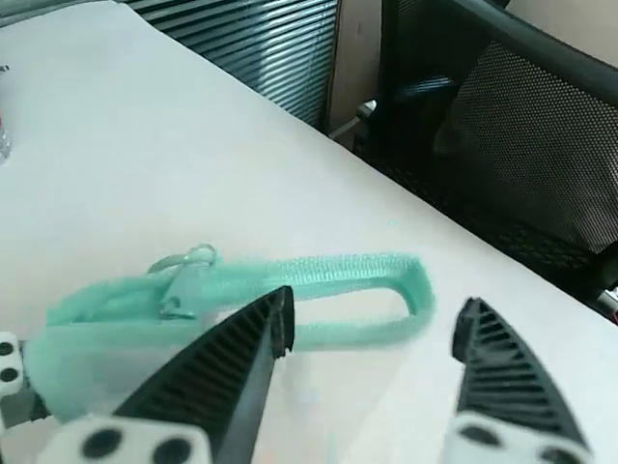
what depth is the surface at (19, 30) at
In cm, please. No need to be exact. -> 55
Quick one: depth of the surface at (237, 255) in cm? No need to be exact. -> 40
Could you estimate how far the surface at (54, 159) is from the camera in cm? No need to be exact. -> 43
